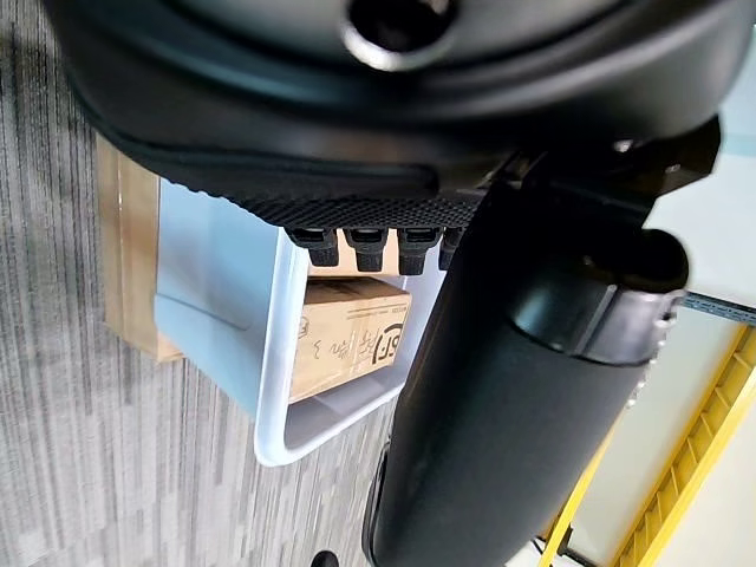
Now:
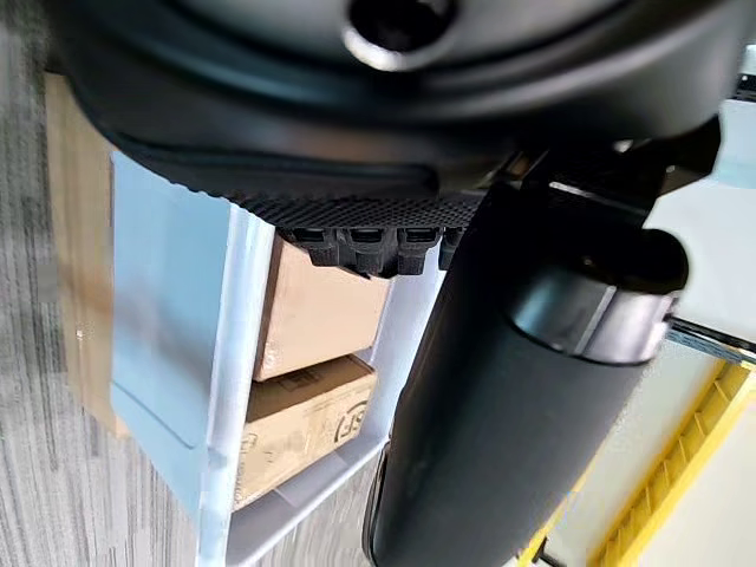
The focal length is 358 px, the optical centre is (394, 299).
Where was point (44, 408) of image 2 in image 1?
[81, 343]
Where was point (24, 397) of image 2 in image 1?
[62, 329]
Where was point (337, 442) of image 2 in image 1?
[374, 364]
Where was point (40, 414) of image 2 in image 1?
[78, 349]
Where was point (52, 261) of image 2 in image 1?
[94, 189]
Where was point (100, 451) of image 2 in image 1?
[134, 400]
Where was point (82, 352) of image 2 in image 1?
[124, 275]
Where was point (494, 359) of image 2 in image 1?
on the gripper
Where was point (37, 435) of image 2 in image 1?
[73, 372]
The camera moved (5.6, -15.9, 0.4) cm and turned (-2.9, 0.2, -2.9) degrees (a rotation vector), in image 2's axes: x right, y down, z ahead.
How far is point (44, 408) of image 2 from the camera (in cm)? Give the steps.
In image 1: (81, 343)
Lens distortion: small
Corrected for the turn = (81, 343) rotated by (2.9, -0.2, 2.9) degrees = (79, 309)
Shift in y = 309 - 408 = -99 px
Pixels from centre = 309 - 299 = 10 px
Depth = (focal length * move down - pixels from centre * move ahead) / shift = (358 * (-15.9) - 10 * 0.4) / (-99) = (-5692.2 - 4) / (-99) = -5696.2 / (-99) = 57.5 cm
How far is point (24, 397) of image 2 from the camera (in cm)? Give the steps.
In image 1: (62, 329)
Lens distortion: small
Corrected for the turn = (62, 329) rotated by (2.9, -0.2, 2.9) degrees = (60, 294)
Shift in y = 294 - 397 = -103 px
Pixels from centre = 294 - 299 = -5 px
Depth = (focal length * move down - pixels from centre * move ahead) / shift = (358 * (-15.9) - (-5) * 0.4) / (-103) = (-5692.2 - (-2)) / (-103) = -5690.2 / (-103) = 55.2 cm
